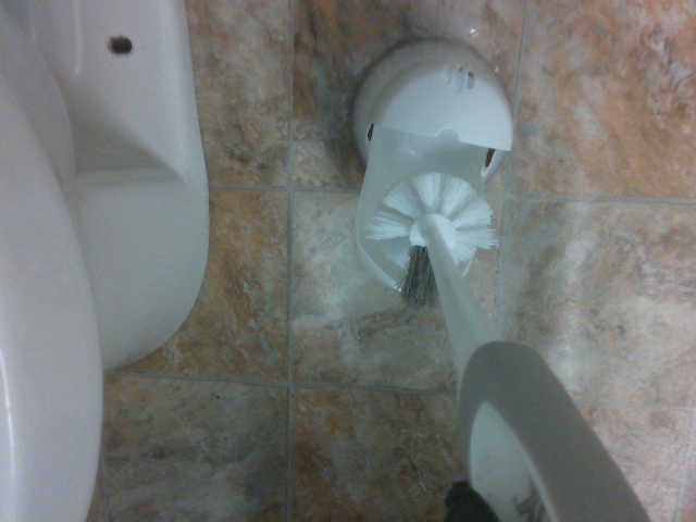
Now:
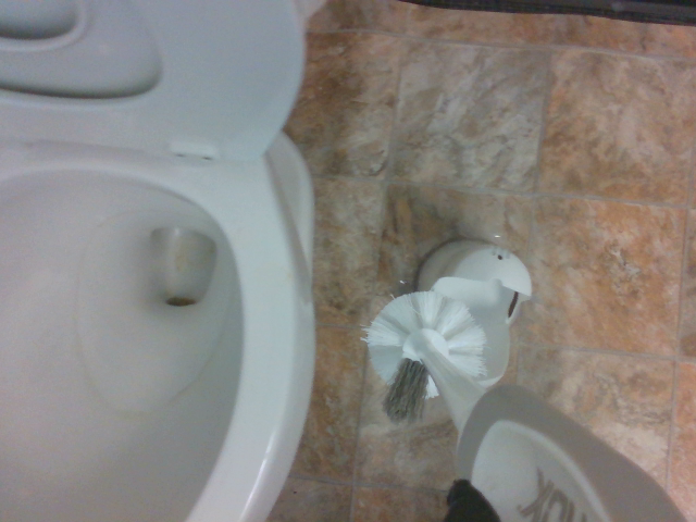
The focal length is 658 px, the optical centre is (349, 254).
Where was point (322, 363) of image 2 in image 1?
[231, 240]
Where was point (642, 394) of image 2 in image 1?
[679, 254]
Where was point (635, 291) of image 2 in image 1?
[682, 107]
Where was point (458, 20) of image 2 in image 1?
out of view
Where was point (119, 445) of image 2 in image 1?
out of view
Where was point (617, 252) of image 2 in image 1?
[659, 45]
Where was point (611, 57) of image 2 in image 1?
out of view
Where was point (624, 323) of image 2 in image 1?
[662, 155]
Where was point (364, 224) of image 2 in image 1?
[265, 26]
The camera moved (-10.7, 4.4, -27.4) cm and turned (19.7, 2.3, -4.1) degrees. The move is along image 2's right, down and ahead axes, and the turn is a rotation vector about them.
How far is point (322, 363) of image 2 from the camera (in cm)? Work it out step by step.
In image 1: (231, 240)
Lens distortion: small
Without the rotation = (231, 240) rotated by (-19.7, -2.3, 4.1) degrees = (189, 464)
Parallax in x = 189 - 322 = -133 px
Pixels from centre = 189 - 349 = -160 px
Depth = (focal length * move right - pixels from centre * move ahead) / parallax = (658 * (-10.7) - (-160) * (-27.4)) / (-133) = (-7040.6 - 4384) / (-133) = -11424.6 / (-133) = 85.9 cm
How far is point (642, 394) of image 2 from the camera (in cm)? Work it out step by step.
In image 1: (679, 254)
Lens distortion: small
Without the rotation = (679, 254) rotated by (-19.7, -2.3, 4.1) degrees = (658, 512)
Parallax in y = 512 - 394 = 118 px
Pixels from centre = 512 - 254 = 258 px
Depth = (focal length * move down - pixels from centre * move ahead) / parallax = (658 * 4.4 - 258 * (-27.4)) / 118 = (2895.2 - (-7069.2)) / 118 = 9964.4 / 118 = 84.4 cm
